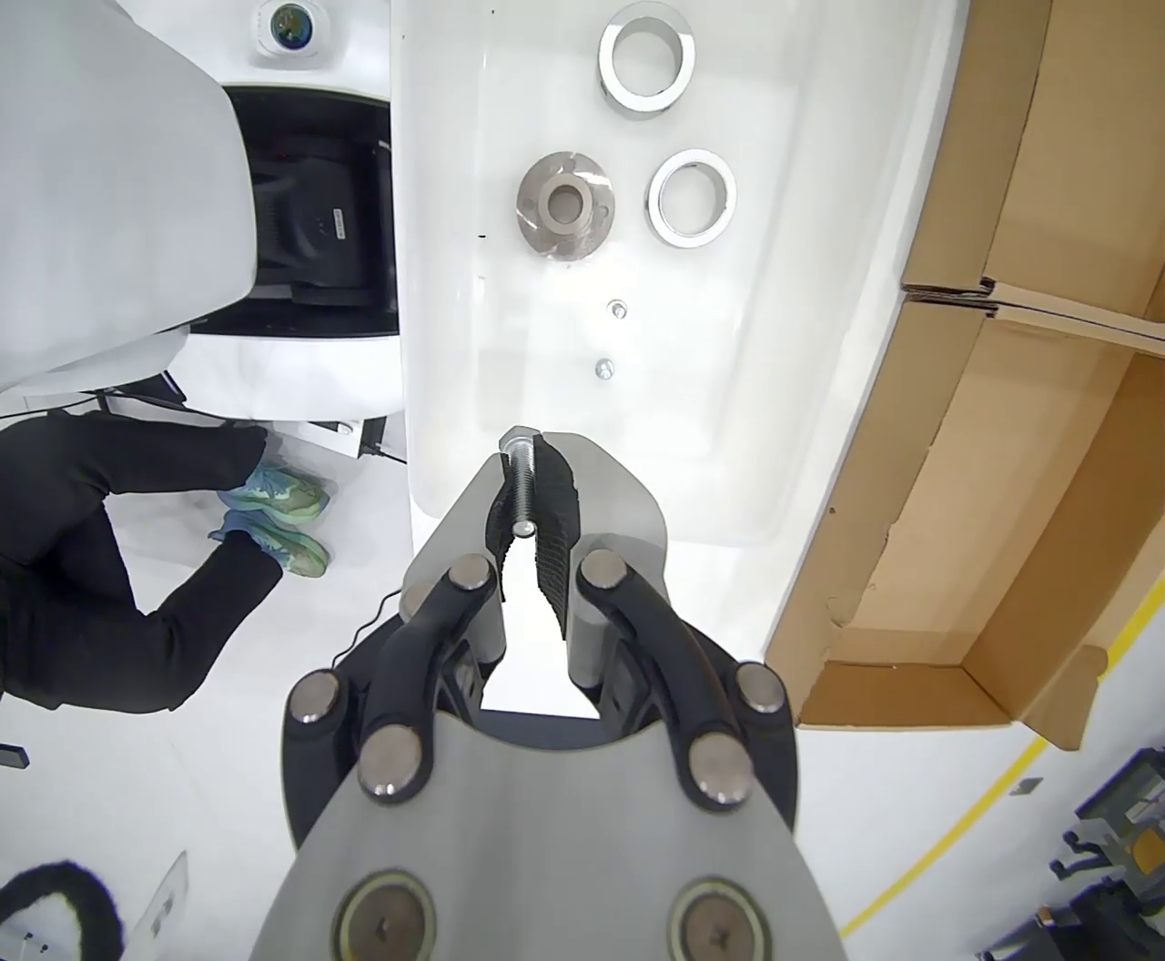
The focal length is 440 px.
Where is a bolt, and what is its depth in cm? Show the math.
Location: (515, 445)
Opposite edges: (518, 427), (518, 537)
Size in pixels = 537 - 427 = 110 px
Physical size ≈ 3.4 cm
Distance = focal length * physical size / size in pixels = 440 * 3.4 / 110 = 13.6 cm
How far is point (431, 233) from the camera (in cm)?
25.8
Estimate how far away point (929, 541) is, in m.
0.335
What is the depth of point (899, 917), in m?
2.249
